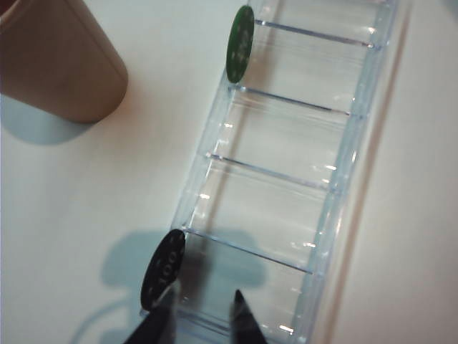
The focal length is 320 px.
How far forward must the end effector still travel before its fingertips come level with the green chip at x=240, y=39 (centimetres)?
11.1
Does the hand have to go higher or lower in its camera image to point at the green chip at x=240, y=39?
up
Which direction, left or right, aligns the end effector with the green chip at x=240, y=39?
right
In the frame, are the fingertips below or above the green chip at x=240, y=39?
below
